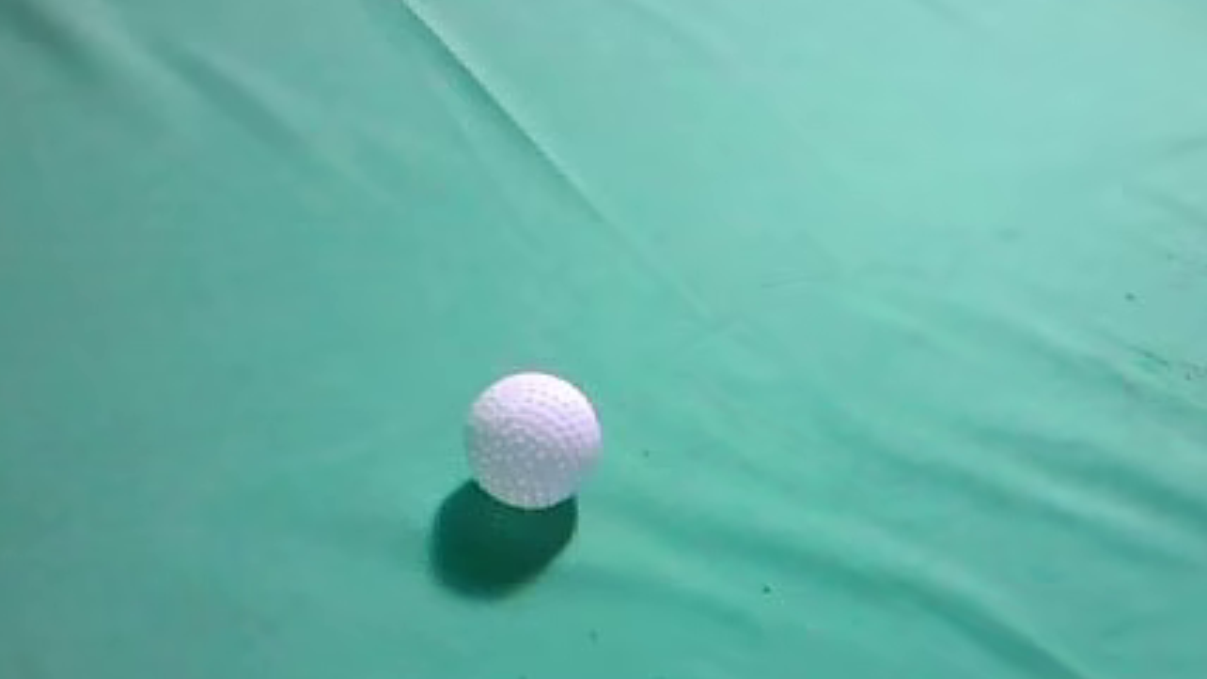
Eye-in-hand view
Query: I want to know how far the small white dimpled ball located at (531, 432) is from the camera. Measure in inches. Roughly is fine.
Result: Roughly 15 in.
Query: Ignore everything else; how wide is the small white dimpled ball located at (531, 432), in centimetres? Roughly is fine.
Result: Roughly 4 cm.
